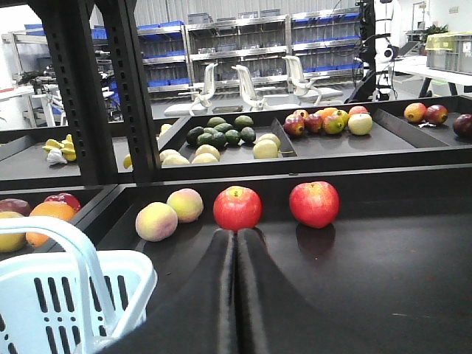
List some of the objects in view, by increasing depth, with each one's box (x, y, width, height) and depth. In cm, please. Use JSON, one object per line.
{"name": "white plastic basket", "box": [0, 216, 157, 138], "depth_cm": 42.9}
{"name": "black produce bin", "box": [82, 164, 390, 189], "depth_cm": 57.0}
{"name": "red apple", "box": [290, 181, 50, 48], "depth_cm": 69.4}
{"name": "red apple", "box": [213, 186, 50, 46], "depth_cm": 69.9}
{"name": "orange fruit", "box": [26, 201, 51, 46], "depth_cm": 75.1}
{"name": "red apple", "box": [44, 192, 37, 20], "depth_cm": 84.3}
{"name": "red apple", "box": [0, 198, 32, 18], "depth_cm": 85.2}
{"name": "black produce bin", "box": [0, 185, 117, 76], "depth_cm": 87.8}
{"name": "red apple", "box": [453, 114, 19, 25], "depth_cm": 114.8}
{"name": "black produce bin", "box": [159, 96, 313, 85], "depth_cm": 122.9}
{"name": "red apple", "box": [423, 105, 25, 20], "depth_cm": 132.7}
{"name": "red apple", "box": [283, 115, 22, 21], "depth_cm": 135.9}
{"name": "red apple", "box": [304, 114, 19, 19], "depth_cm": 138.9}
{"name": "red apple", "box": [348, 105, 20, 12], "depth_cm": 145.1}

